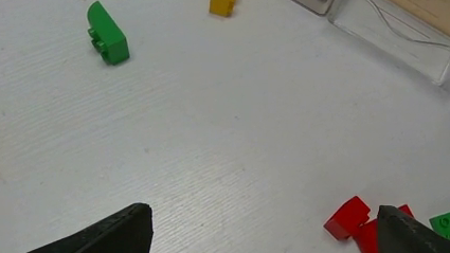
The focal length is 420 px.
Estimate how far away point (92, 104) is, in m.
0.38
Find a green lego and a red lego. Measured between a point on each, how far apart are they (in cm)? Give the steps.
Green lego: pixel (109, 41), depth ~ 37.3 cm
Red lego: pixel (344, 224), depth ~ 36.3 cm
Offset across the image ~ 26.6 cm
Depth offset = 37.3 - 36.3 = 1.0 cm
Total distance = sqrt(offset across the image**2 + depth offset**2) = sqrt(26.6**2 + 1.0**2) = 26.6 cm
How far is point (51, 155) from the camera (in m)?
0.36
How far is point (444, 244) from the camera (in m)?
0.10
